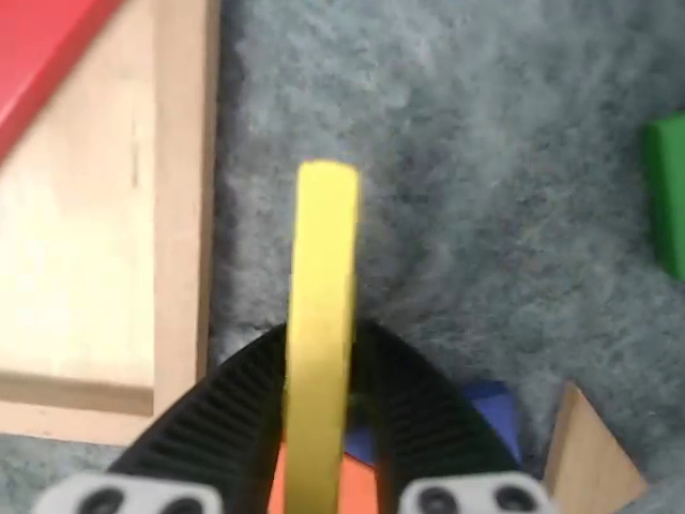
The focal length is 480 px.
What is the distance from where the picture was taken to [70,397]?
0.117 m

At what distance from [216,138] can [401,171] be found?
41mm

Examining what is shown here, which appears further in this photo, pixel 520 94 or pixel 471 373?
pixel 471 373

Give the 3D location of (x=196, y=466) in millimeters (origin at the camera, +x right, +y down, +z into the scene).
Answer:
(-23, 35, 80)

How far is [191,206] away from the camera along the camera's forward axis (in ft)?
0.330

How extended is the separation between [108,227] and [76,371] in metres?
0.039

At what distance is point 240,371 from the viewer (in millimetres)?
102

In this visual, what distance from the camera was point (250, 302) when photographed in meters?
0.118

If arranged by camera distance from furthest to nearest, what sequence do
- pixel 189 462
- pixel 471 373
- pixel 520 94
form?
pixel 471 373 → pixel 520 94 → pixel 189 462

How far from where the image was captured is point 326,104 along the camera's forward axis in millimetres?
103

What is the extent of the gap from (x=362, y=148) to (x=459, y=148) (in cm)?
2.1

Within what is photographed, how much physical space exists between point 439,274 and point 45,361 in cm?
9.9

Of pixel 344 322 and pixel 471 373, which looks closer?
pixel 344 322

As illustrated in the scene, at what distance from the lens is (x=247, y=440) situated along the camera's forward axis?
86mm

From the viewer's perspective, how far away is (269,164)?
0.353ft

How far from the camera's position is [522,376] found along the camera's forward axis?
12.2cm

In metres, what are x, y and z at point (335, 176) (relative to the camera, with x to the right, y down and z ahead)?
(0.000, -0.014, 0.093)

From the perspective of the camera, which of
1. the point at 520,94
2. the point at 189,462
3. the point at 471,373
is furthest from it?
the point at 471,373

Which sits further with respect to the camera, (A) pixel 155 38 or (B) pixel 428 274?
(B) pixel 428 274

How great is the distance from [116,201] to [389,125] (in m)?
0.062

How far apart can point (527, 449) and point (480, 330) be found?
3.7 cm

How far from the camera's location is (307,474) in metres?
0.096

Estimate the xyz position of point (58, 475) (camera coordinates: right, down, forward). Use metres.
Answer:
(-0.078, 0.063, 0.137)
